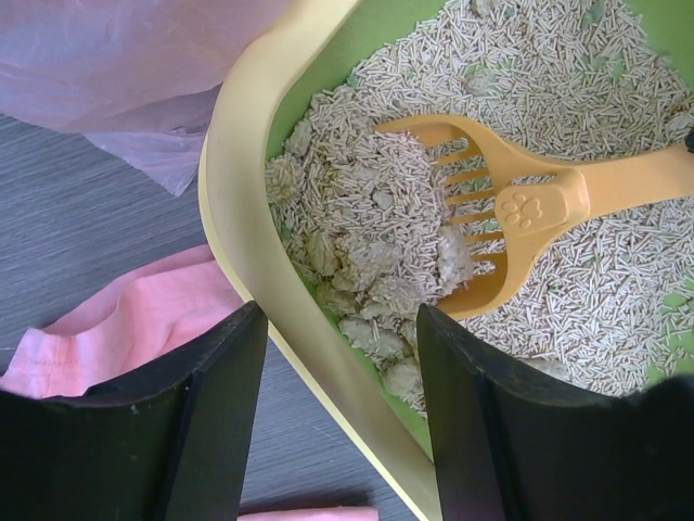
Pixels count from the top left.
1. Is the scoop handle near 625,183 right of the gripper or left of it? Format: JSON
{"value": "right"}
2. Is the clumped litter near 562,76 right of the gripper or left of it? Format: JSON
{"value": "right"}
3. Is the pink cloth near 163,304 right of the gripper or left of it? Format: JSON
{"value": "left"}
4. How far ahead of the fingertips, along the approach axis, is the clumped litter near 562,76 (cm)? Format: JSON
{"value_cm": 15.5}
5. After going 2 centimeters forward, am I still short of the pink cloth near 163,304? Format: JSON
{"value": true}
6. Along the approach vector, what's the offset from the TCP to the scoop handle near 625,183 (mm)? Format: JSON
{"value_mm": 35}
